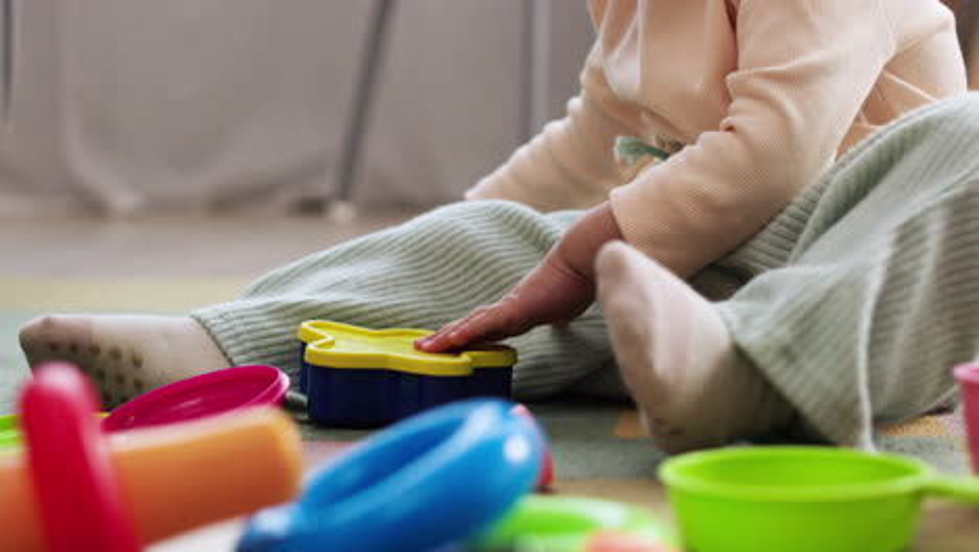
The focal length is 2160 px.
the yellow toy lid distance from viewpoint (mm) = 1060
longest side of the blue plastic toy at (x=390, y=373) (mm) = 101
